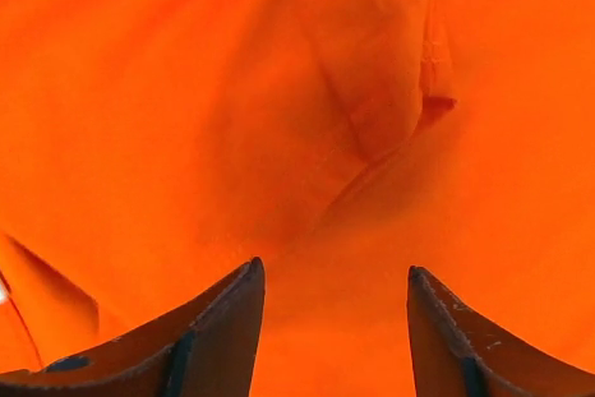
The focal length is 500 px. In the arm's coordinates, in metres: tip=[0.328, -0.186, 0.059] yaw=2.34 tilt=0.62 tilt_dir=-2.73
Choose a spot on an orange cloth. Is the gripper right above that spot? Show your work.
Orange cloth: pixel (187, 88)
Spot straight below the gripper: (312, 231)
Offset right in the picture ≈ -0.040 m
Offset up in the picture ≈ 0.053 m
Picture right, in the arm's axes = (cos(yaw), sin(yaw)) = (cos(2.34), sin(2.34)) = (-0.696, 0.718)
Picture up, in the arm's axes = (-sin(yaw), cos(yaw)) = (-0.718, -0.696)
Move = offset right × picture right + offset up × picture up = -0.040 × (-0.696, 0.718) + 0.053 × (-0.718, -0.696) = (-0.010, -0.066) m
Target = tip + move = (0.328, -0.186) + (-0.010, -0.066) = (0.318, -0.252) m
Length of the move = √((-0.010)² + (-0.066)²) = 0.067 m
Lined up (within 0.02 m)? 0.067 ≥ 0.02, so no
